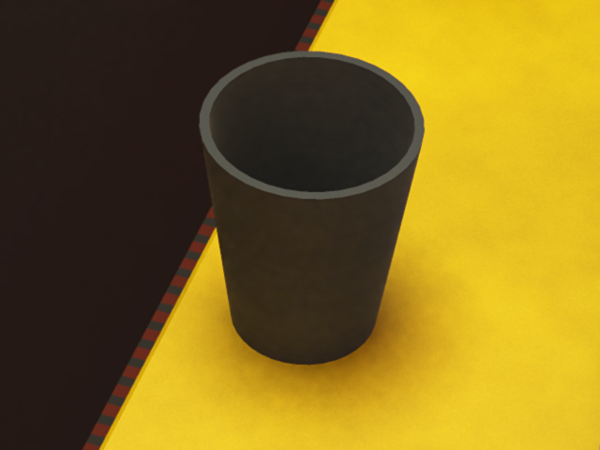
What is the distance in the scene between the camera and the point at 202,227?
2.064m

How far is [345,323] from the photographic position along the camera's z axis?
757 mm

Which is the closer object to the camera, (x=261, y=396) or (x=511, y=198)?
(x=261, y=396)

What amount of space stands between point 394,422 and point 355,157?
0.285 ft

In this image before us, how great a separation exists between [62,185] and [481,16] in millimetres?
800

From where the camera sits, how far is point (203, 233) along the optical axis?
81.01 inches

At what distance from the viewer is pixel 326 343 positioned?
2.498ft

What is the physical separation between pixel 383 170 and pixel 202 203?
1.293 metres

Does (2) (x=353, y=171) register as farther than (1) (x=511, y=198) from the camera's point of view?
No

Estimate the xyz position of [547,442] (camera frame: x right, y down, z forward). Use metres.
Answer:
(0.078, 0.068, 0.748)

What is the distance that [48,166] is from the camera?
1626 millimetres

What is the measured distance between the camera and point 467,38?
0.893 meters

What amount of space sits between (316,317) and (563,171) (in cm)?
13.5

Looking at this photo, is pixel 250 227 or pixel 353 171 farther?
pixel 353 171

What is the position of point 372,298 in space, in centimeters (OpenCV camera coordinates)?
(2.3, 2.3, 75.8)

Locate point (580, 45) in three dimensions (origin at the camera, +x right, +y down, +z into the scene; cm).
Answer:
(10.5, -6.7, 89.2)

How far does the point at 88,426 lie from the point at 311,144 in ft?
3.715

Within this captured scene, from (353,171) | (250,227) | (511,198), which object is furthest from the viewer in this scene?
(511,198)

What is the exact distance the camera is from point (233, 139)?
0.755m

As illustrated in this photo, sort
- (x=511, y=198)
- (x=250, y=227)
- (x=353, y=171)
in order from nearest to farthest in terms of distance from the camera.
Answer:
(x=250, y=227), (x=353, y=171), (x=511, y=198)

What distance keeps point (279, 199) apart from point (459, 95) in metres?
0.179

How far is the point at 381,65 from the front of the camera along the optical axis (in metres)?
0.880

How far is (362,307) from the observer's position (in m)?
0.756
